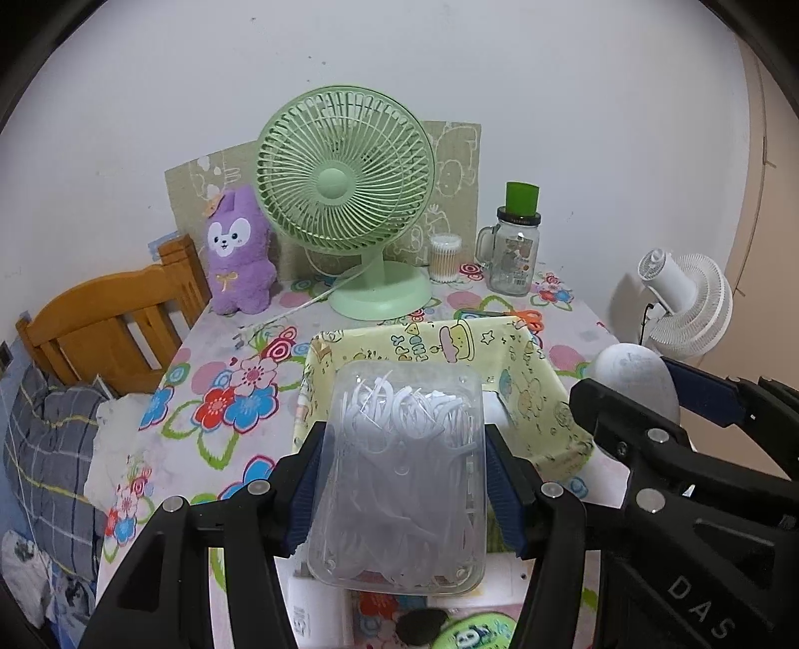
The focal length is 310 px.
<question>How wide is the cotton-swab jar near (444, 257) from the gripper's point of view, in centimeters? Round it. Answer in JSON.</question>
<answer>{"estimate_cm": 5}</answer>
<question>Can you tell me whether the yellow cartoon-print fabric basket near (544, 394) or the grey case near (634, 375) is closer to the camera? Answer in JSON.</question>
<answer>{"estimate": "grey case"}</answer>
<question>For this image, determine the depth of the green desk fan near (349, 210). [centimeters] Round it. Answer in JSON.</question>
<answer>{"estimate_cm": 31}</answer>
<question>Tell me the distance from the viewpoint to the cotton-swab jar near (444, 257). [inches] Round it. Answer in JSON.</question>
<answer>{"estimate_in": 20}</answer>
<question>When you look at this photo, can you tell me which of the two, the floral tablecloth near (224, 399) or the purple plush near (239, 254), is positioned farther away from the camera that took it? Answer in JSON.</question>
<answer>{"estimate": "purple plush"}</answer>
